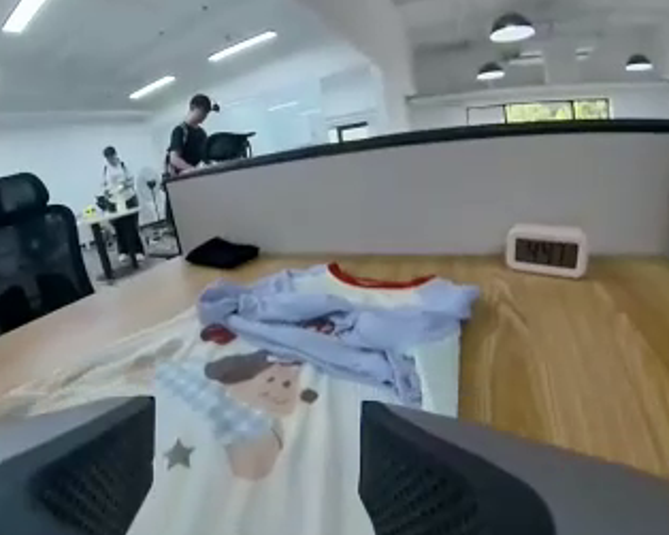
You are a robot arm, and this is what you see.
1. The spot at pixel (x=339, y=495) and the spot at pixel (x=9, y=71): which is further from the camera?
the spot at pixel (x=9, y=71)
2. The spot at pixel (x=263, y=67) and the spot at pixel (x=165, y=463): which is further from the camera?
the spot at pixel (x=263, y=67)
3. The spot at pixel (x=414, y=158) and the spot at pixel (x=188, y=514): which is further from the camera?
the spot at pixel (x=414, y=158)
